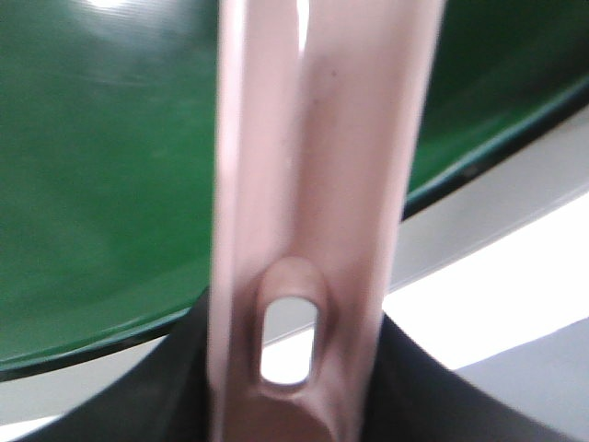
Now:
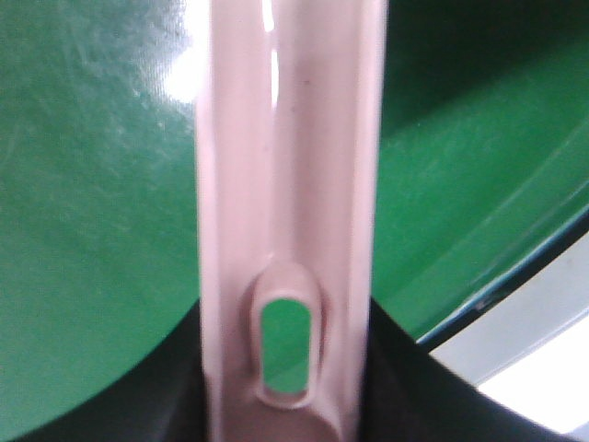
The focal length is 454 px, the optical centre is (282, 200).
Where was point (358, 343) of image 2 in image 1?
moved
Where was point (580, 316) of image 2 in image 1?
out of view
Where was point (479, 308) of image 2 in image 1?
[466, 174]
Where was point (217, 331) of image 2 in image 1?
moved
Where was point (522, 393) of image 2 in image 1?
[513, 273]
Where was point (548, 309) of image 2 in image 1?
[585, 157]
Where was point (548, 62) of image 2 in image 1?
out of view
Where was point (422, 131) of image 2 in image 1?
out of view
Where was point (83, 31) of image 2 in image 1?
out of view
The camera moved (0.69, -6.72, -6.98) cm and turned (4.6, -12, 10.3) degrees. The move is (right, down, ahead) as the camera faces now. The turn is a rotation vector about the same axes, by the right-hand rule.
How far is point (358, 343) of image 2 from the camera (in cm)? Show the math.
Same point in image 1: it moved, so can't triangulate
Depth by eye ≈ 8.5 cm
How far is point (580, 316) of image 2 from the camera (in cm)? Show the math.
Same point in image 1: out of view, so can't triangulate
Depth by eye ≈ 17.6 cm
